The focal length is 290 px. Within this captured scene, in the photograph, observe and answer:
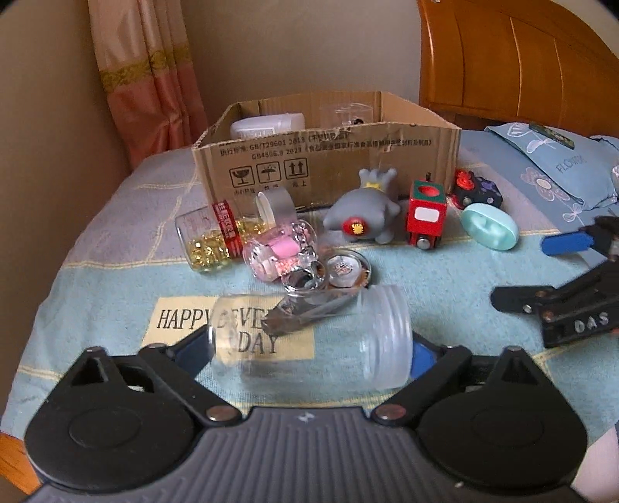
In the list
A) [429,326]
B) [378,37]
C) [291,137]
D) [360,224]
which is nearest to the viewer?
[429,326]

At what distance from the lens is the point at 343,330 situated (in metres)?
0.12

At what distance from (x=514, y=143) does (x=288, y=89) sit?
74.5 cm

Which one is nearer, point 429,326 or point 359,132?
point 429,326

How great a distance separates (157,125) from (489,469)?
788 mm

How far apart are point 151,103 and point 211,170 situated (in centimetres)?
51.0

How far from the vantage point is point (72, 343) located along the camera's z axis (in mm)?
170

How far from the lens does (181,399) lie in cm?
6.4

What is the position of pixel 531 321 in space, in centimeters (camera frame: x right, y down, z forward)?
(16.4, 4.5, 16.0)

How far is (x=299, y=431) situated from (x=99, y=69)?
0.79m

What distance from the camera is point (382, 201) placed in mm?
206

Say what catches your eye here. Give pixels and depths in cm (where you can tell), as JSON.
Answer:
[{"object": "pink keychain trinket", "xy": [282, 252], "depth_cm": 20.0}, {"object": "wooden headboard", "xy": [522, 58]}, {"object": "open cardboard box", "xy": [329, 155], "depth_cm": 24.2}, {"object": "round tin", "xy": [346, 269], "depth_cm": 20.1}, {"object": "clear plastic jar", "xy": [310, 341]}, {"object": "grey rubber toy", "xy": [362, 213], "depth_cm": 20.5}]

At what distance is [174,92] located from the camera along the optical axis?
58.1 cm

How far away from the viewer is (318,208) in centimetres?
27.9

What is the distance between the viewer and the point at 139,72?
1.531ft

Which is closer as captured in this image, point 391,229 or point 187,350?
point 187,350

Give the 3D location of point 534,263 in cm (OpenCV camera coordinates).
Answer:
(20.6, 0.3, 20.1)

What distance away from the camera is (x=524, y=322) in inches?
6.33
